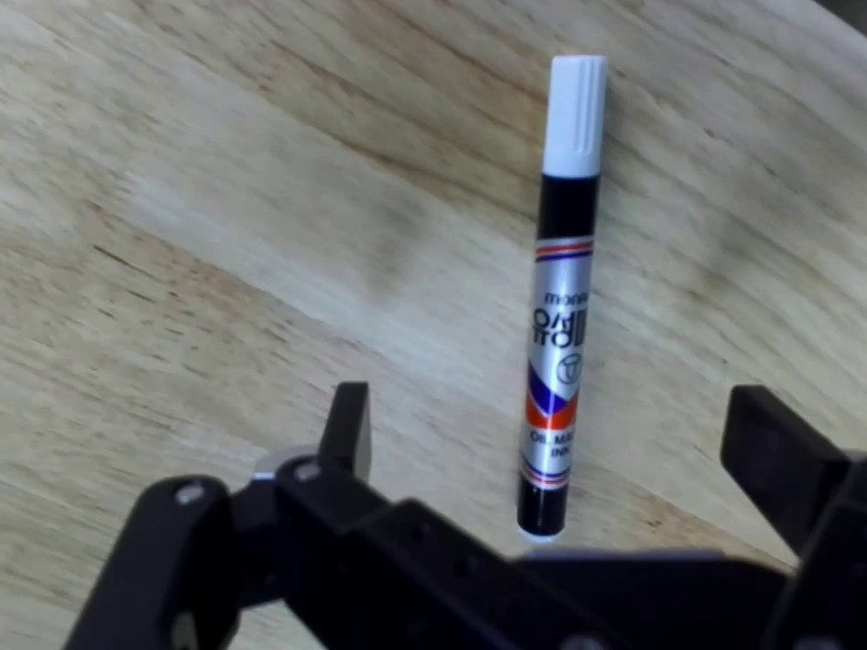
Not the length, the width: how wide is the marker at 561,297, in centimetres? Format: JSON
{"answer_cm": 1.5}
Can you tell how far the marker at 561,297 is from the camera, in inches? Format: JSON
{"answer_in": 7.0}
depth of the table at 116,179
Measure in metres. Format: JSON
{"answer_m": 0.187}
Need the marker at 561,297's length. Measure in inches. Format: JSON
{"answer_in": 5.6}
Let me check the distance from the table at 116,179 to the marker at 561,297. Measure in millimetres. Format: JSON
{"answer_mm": 128}
